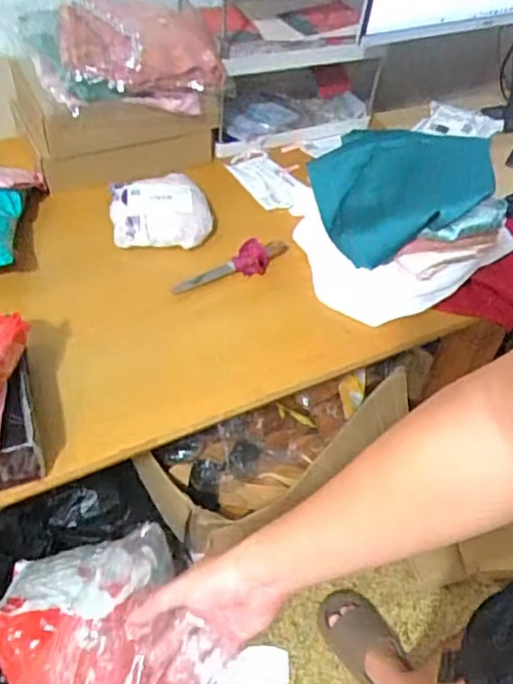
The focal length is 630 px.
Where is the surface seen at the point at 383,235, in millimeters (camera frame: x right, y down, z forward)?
(186, -155, 920)

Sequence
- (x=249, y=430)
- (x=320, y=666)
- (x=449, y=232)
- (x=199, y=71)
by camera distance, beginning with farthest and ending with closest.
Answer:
(x=320, y=666) → (x=249, y=430) → (x=199, y=71) → (x=449, y=232)

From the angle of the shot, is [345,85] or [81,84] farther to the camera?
[345,85]

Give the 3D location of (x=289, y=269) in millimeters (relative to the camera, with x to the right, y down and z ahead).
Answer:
(52, -113, 998)

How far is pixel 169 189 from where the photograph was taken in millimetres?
1043

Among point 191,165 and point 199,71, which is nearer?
point 199,71

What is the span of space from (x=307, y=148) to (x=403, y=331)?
51.7 centimetres

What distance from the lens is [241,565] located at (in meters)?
0.550

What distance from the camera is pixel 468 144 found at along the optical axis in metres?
1.044

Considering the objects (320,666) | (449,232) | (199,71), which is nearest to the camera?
(449,232)

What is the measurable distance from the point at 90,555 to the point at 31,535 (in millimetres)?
220

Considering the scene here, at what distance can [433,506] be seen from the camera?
0.429 meters

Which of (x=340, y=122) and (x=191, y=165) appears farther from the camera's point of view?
(x=340, y=122)

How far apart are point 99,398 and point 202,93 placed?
1.785 feet

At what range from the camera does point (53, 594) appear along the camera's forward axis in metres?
1.030

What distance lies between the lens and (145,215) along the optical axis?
3.314 feet

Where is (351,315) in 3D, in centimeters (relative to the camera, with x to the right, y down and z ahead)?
(14.5, -4.0, 96.2)

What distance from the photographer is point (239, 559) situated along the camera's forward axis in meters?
0.550

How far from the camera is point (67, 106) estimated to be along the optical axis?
3.282 ft

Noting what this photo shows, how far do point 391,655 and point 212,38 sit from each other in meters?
1.183

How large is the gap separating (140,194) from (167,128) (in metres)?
0.142

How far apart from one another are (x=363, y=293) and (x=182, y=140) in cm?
42.3

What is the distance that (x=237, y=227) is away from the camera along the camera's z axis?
41.50 inches
